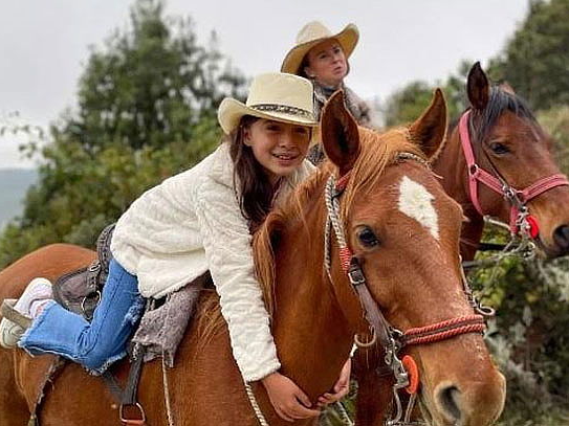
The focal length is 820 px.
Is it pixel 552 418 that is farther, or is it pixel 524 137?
pixel 552 418

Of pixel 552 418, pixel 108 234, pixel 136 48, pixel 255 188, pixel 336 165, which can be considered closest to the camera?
pixel 336 165

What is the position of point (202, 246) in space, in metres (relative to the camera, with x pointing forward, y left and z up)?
(3.00, 0.30, -0.12)

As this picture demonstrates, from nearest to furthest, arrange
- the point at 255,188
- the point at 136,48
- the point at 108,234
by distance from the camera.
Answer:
the point at 255,188, the point at 108,234, the point at 136,48

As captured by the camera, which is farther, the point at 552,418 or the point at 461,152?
the point at 552,418

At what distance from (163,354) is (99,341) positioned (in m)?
0.38

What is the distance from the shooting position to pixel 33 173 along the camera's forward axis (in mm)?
12487

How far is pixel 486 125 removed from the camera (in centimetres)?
427

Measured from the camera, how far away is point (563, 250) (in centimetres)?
411

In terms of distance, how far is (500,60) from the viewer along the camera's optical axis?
85.8ft

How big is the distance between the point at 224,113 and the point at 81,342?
113cm

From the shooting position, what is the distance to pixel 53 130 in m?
11.4

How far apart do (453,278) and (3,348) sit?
9.58 feet

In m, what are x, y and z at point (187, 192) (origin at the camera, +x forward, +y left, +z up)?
(3.07, 0.36, 0.08)

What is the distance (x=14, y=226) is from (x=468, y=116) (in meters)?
7.77

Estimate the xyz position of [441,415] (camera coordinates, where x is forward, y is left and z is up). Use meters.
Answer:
(2.06, -0.39, -0.51)

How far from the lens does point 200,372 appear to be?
2.89 metres

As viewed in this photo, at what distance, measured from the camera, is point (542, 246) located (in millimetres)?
4134

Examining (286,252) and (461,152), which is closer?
(286,252)

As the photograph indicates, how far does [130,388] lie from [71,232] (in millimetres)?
6300

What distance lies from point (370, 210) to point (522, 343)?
5.49m

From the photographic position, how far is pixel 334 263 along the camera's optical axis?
2.52 m

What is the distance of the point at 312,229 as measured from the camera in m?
2.69
